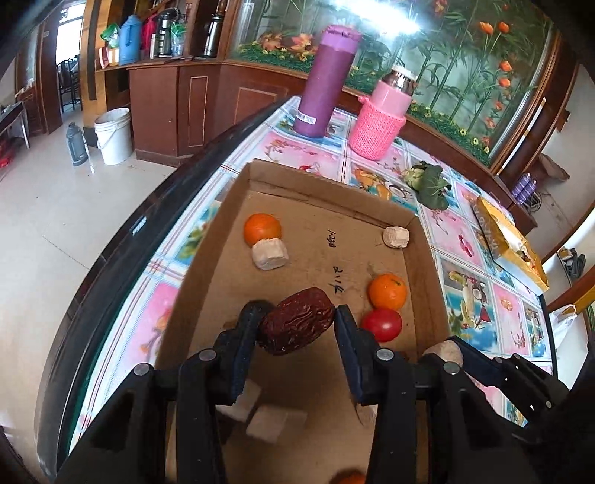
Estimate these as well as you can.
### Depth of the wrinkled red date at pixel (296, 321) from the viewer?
109 millimeters

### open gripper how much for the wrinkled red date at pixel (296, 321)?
27 millimeters

